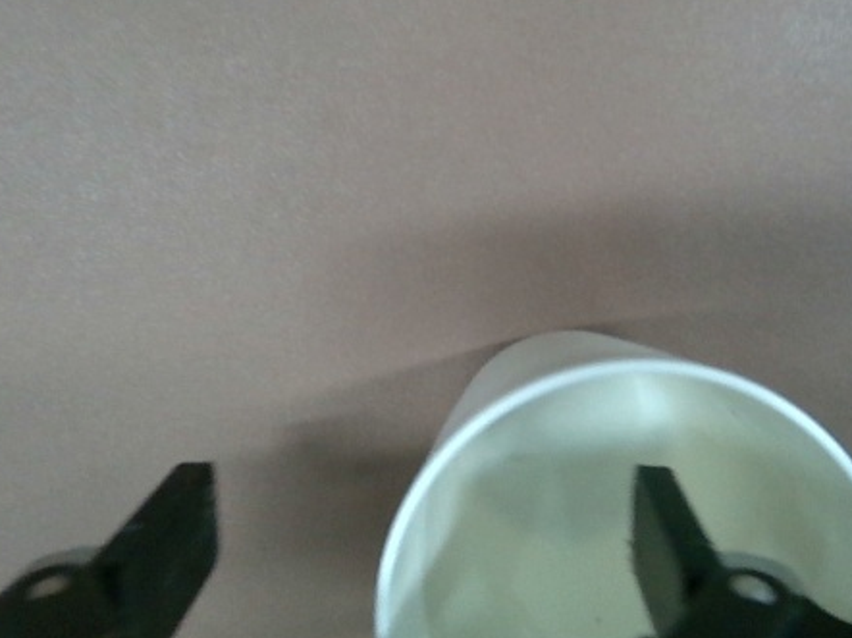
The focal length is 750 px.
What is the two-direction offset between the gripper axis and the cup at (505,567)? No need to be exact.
right by 2cm / down by 2cm
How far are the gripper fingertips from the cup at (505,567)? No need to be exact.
3cm
